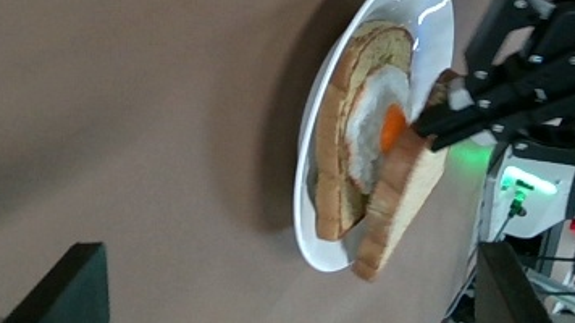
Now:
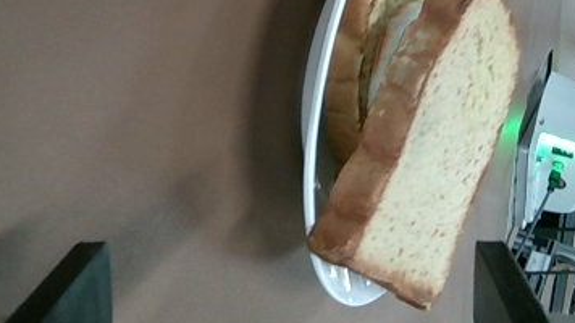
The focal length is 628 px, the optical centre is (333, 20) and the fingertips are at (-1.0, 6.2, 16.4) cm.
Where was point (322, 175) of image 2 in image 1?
[308, 179]
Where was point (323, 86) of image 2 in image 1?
[315, 117]
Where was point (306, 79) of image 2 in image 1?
[304, 112]
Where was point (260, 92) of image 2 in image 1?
[273, 119]
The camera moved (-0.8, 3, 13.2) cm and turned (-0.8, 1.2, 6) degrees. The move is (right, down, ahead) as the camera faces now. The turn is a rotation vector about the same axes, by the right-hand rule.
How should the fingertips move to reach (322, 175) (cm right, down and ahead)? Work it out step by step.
Match in image 1: (308, 179)
Lens distortion: small, but there's too little parallax to triangulate reliably
Estimated depth ≈ 28.0 cm
Right of the camera = (x − centre x) × depth / focal length = (322 − 333) × 28.0 / 628 = -0.5 cm
Down from the camera = (y − centre y) × depth / focal length = (175 − 20) × 28.0 / 628 = 6.9 cm
Offset = (right, down, depth) − fingertips = (-0.5, 6.9, 28.0) − (-1.0, 6.2, 16.4) = (0.5, 0.7, 11.6) cm
Would closing now pinch that exact spot? no
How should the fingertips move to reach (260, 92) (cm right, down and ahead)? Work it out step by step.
Match in image 1: (273, 119)
Lens distortion: small
Without the rotation = (273, 119) rotated by (0.8, -1.2, -6) degrees = (270, 117)
Disparity in y = 117 − 92 = 25 px
Pixels from centre = 117 − 20 = 97 px
Depth = (focal length × move down − pixels from centre × move ahead) / disparity = (628 × 3 − 97 × 13.2) / 25 = (1884 − 1280.4) / 25 = 603.6 / 25 = 24.1 cm
Right of the camera = (x − centre x) × depth / focal length = (260 − 333) × 24.1 / 628 = -2.8 cm
Down from the camera = (y − centre y) × depth / focal length = (92 − 20) × 24.1 / 628 = 2.8 cm
Offset = (right, down, depth) − fingertips = (-2.8, 2.8, 24.1) − (-1.0, 6.2, 16.4) = (-1.8, -3.4, 7.7) cm
Would closing now pinch that exact spot? no
